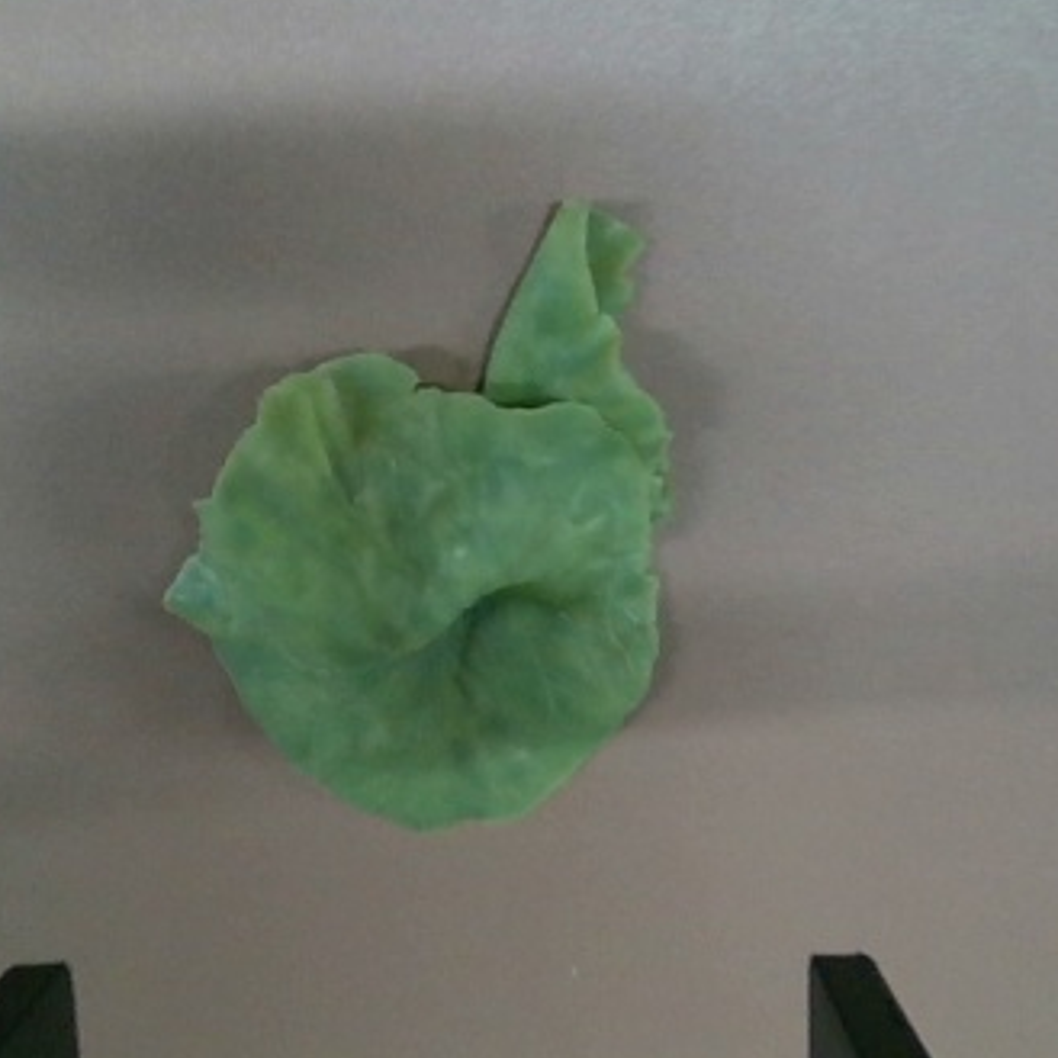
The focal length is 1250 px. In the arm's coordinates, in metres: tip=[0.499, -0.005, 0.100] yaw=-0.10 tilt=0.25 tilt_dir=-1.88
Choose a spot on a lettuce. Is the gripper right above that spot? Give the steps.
Lettuce: pixel (445, 557)
Going straight down, the gripper lands at: (495, 643)
Gap right in the picture ≈ -0.008 m
Gap up in the picture ≈ 0.024 m
Picture right, in the arm's axes = (cos(yaw), sin(yaw)) = (cos(-0.10), sin(-0.10)) = (0.995, -0.100)
Picture up, in the arm's axes = (-sin(yaw), cos(yaw)) = (0.100, 0.995)
Move = gap right × picture right + gap up × picture up = -0.008 × (0.995, -0.100) + 0.024 × (0.100, 0.995) = (-0.006, 0.025) m
Goal = tip + move = (0.499, -0.005) + (-0.006, 0.025) = (0.493, 0.020) m
Distance to move = √((-0.006)² + 0.025²) = 0.026 m
Lined up (within 0.02 m)? 0.026 ≥ 0.02, so no
